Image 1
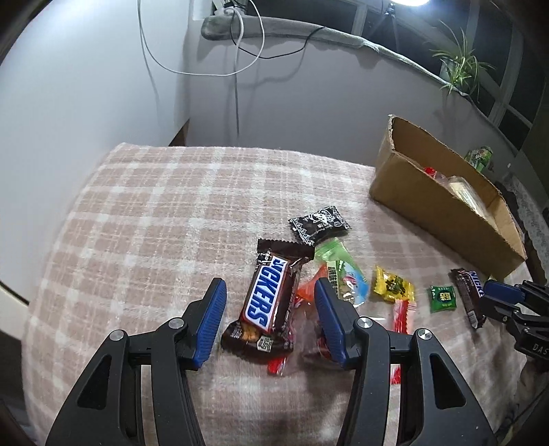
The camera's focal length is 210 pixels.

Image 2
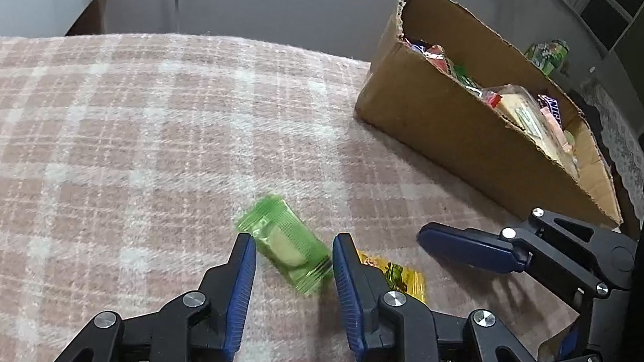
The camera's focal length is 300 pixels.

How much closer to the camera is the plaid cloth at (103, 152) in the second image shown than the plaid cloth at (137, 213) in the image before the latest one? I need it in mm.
33 mm
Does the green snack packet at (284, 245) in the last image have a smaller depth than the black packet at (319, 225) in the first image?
Yes
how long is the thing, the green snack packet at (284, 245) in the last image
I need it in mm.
45 mm
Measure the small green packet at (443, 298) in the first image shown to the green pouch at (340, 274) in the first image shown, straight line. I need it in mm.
117 mm
